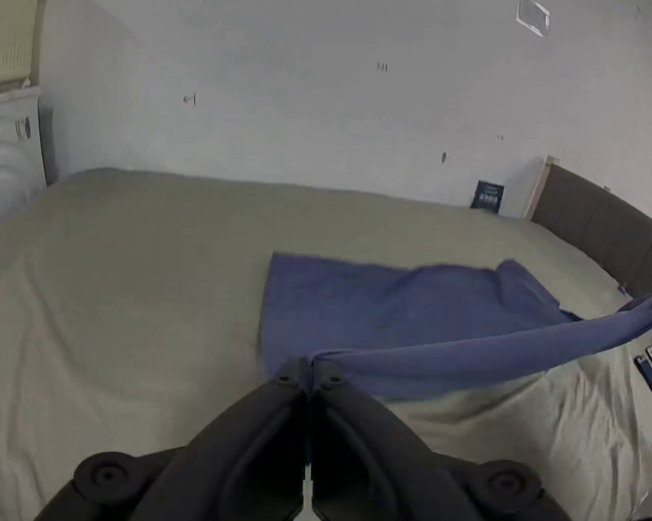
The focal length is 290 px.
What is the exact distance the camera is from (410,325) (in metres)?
0.44

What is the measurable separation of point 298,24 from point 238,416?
3.341 feet

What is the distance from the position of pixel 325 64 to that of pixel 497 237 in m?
0.82

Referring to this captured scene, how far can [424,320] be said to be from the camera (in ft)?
1.48

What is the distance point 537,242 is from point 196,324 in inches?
44.18

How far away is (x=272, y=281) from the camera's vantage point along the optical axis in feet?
1.55

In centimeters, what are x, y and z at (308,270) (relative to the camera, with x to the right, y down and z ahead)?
(-3.1, 1.9, 51.8)

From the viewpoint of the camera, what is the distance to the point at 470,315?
475 mm

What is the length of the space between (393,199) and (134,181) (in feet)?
2.95

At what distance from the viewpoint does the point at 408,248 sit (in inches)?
26.74

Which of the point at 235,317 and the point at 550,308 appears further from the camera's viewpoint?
the point at 550,308

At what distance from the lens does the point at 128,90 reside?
0.71 meters

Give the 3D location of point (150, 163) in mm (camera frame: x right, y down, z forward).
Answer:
(-636, -349, 869)

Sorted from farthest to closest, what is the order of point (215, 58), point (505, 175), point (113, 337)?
1. point (505, 175)
2. point (215, 58)
3. point (113, 337)

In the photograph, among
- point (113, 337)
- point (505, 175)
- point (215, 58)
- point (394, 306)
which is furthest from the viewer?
point (505, 175)

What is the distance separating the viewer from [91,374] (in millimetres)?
246

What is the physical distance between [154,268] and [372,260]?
0.43 metres

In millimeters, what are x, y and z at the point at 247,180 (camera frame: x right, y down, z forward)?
(-281, -289, 978)

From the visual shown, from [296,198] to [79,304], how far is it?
651mm

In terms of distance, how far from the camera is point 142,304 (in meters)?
0.36

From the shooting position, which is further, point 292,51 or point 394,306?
point 292,51

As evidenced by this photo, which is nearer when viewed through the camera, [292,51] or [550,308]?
[550,308]

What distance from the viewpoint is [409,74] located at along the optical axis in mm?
846
